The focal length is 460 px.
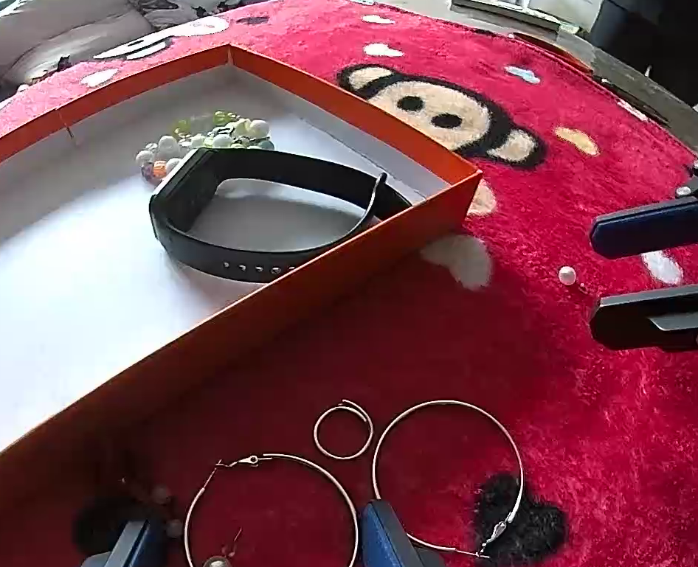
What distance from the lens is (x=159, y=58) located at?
324 mm

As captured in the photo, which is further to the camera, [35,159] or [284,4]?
[284,4]

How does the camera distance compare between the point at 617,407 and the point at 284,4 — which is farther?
the point at 284,4

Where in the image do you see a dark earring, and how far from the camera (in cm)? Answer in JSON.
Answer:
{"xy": [160, 492], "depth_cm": 11.0}

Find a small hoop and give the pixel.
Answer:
[341, 429]

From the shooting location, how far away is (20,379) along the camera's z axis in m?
0.128

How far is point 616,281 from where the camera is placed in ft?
0.616

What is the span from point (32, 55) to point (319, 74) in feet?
4.846

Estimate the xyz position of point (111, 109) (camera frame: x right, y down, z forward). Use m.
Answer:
(-0.131, -0.111, 0.229)

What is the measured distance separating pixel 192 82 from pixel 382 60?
0.463ft

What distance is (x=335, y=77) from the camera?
0.949 feet

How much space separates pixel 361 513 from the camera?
0.375 ft

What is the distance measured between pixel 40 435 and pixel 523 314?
0.169m

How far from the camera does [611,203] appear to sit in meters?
0.225

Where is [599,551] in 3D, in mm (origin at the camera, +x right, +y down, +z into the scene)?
(83, 74, 108)

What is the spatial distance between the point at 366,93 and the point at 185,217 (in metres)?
0.163

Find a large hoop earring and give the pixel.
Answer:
[340, 538]

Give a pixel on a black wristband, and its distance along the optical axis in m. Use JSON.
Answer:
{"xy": [263, 214], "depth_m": 0.191}

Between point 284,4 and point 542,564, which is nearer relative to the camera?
point 542,564

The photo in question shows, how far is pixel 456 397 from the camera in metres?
0.143

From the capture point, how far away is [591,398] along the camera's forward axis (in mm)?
147
